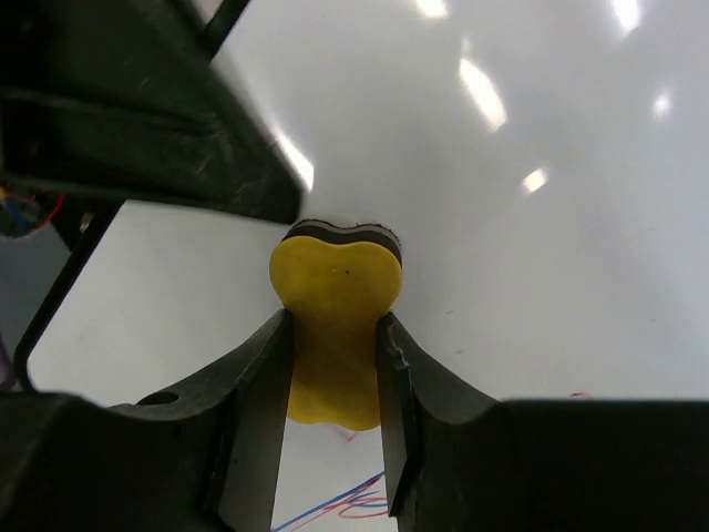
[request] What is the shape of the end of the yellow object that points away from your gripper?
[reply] Rounded, with two lobes
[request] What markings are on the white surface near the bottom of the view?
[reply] Blue and red scribbled lines
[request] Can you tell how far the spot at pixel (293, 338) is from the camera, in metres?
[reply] Its depth is about 0.144 meters.
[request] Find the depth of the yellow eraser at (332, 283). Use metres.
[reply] Close to 0.134 meters.
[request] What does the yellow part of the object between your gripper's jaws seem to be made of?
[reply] It seems to be made of foam or soft plastic.
